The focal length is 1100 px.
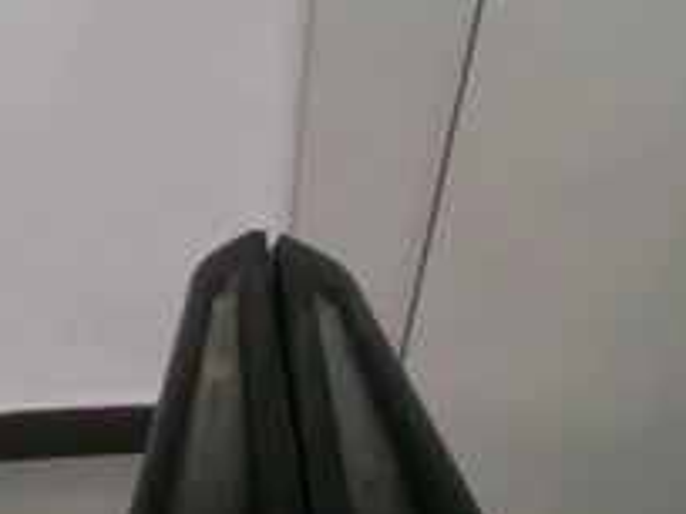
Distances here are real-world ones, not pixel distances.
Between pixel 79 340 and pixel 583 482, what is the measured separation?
1.370 ft

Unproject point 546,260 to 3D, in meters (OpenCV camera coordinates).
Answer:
(0.093, 0.003, 0.542)

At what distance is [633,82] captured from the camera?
0.477 m

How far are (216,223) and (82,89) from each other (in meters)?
0.156

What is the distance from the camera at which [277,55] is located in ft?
2.437

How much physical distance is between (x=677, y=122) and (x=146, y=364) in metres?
0.535

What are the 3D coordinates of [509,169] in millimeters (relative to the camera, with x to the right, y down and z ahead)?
(69, -37, 495)

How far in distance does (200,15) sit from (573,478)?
0.374 meters

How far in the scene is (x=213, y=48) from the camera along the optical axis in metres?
0.730

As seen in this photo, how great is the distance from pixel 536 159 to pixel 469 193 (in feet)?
0.103

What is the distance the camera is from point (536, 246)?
1.753 ft

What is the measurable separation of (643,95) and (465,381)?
0.184m

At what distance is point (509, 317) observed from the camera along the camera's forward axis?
1.858ft

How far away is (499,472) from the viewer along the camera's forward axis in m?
0.670

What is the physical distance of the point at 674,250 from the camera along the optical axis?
557mm

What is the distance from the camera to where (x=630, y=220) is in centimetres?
53.6

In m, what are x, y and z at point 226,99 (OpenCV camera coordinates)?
(-0.083, -0.107, 0.759)

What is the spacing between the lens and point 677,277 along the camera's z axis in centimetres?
57.3
